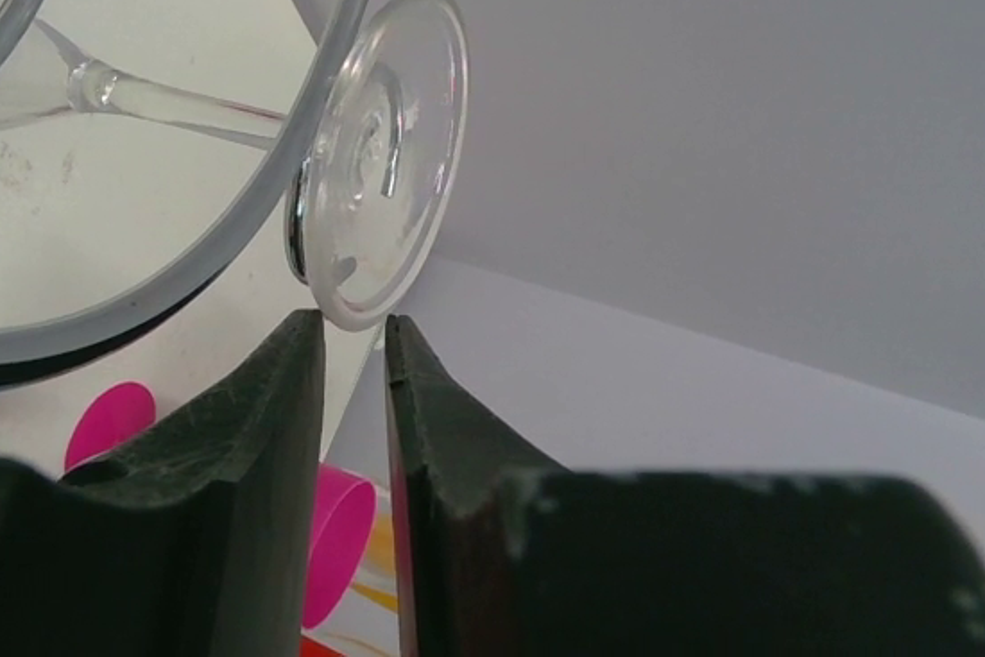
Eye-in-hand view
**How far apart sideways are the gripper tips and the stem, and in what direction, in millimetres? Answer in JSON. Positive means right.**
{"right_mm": -140}

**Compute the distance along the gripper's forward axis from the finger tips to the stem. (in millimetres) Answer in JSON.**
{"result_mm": 231}

